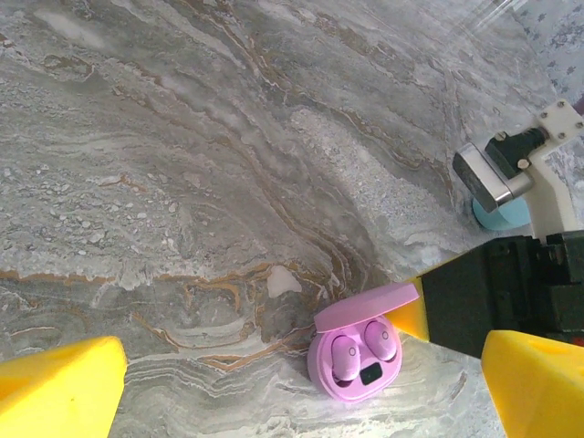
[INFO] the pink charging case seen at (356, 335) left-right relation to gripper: right
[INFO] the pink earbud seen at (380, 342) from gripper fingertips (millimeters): 116
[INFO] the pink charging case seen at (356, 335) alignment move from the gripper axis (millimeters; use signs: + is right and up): 30, -67
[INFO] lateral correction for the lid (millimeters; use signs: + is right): 27
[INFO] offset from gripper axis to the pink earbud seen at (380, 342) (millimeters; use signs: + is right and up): 43, -73
